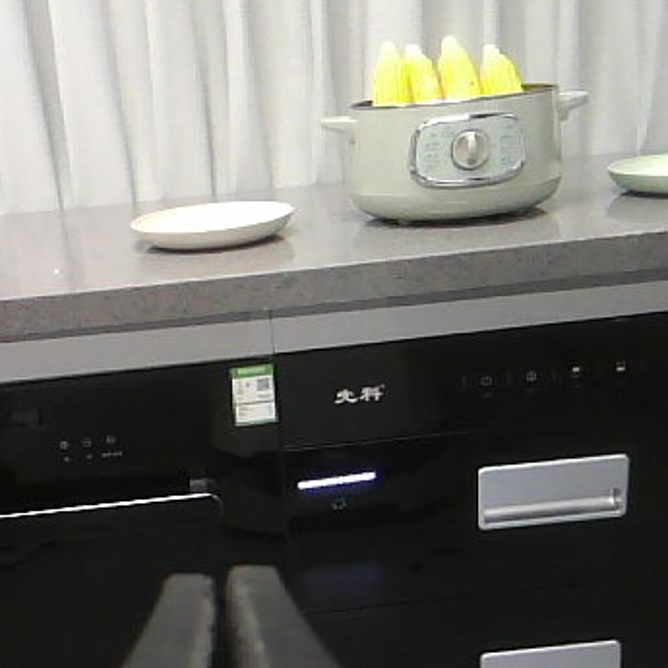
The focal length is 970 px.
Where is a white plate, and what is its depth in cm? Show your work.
Position in the image: (252, 227)
Edges: (138, 233), (289, 217)
Size in the image = √((289 − 138)² + (233 − 217)²) = 152 px
Real size ≈ 17.2 cm
Depth = focal length × real size / size in the image = 970 × 17.2 / 152 = 109.8 cm
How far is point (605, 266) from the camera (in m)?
0.965
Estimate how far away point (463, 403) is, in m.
1.025
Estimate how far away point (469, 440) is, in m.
1.040
